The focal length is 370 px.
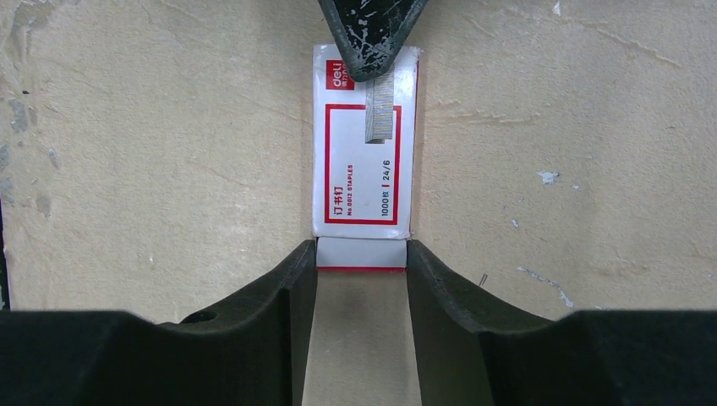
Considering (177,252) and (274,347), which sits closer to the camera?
(274,347)

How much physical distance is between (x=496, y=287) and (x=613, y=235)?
0.053 meters

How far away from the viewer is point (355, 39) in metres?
0.108

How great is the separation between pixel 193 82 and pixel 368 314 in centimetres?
11.8

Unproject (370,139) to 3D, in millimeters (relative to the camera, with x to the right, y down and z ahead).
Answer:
(2, -25, 132)

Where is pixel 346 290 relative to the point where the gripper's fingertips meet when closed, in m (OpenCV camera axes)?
(-0.007, 0.019, 0.007)

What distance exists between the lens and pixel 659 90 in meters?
0.143

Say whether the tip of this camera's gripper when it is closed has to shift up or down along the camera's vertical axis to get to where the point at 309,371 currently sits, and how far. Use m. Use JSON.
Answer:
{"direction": "down", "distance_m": 0.057}

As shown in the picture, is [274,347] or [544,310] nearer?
[274,347]

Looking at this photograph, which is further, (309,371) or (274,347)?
(309,371)

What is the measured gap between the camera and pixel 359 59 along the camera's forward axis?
11.4cm

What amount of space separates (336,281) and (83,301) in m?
0.111

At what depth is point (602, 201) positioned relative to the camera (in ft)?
0.492

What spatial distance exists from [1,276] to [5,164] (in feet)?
0.158

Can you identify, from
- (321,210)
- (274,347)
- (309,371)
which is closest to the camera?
(274,347)

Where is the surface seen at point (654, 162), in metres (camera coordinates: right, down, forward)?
(0.117, -0.019, 0.147)

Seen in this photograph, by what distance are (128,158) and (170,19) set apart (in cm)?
5.8

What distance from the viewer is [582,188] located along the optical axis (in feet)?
0.489

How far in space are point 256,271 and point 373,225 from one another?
56 mm

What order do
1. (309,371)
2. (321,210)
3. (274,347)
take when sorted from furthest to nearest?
(309,371), (321,210), (274,347)

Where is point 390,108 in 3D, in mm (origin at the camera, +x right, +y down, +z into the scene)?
(9, -35, 130)

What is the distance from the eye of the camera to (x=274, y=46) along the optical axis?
0.141 m

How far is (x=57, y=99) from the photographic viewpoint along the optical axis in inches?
5.70

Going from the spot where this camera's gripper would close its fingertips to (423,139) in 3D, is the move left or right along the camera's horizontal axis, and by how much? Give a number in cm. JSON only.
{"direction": "right", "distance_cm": 2.5}

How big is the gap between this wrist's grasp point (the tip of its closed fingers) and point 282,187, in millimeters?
40

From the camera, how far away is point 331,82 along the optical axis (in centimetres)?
13.1

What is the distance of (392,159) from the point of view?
0.133 m
